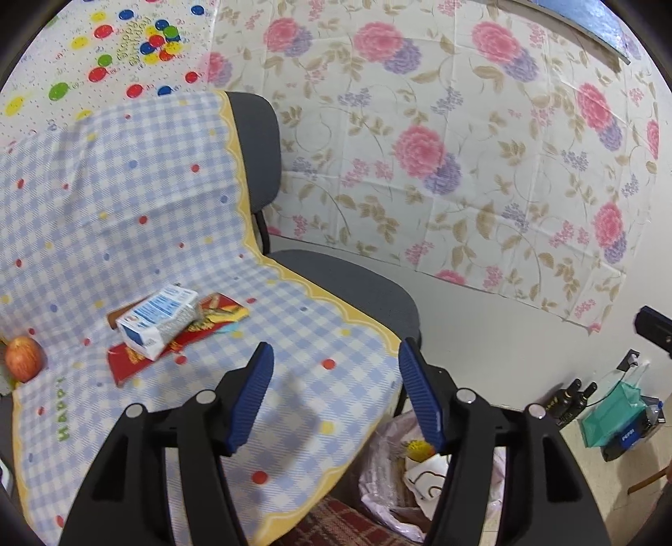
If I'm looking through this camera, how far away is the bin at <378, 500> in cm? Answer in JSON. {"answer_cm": 27.7}
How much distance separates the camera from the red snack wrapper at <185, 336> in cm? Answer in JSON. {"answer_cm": 28.1}
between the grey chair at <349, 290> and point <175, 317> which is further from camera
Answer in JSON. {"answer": "grey chair at <349, 290>"}
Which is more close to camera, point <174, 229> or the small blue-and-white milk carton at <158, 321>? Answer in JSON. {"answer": "small blue-and-white milk carton at <158, 321>"}
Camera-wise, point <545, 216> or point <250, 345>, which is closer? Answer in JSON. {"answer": "point <250, 345>"}
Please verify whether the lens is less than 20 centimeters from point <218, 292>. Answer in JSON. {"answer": false}
